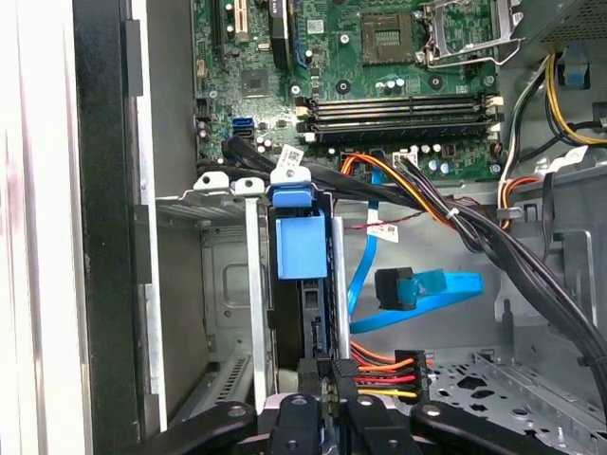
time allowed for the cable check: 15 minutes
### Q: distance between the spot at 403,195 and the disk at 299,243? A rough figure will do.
about 120mm

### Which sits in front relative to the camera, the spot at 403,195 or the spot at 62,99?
the spot at 403,195

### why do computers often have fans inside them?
fans move air through the computer to keep its parts from overheating.

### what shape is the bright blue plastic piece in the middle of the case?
it's roughly rectangular.

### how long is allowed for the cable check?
the cable check is allowed 15 minutes.

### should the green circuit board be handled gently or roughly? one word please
gently

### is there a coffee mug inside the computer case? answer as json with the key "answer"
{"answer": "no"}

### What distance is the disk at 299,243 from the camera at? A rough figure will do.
about 162mm

